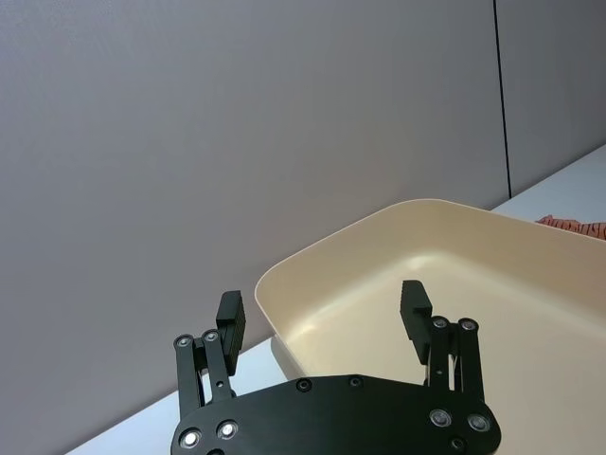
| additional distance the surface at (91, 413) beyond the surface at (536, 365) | 6 cm. |
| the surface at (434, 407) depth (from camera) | 11 cm. |
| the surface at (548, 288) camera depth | 34 cm. |
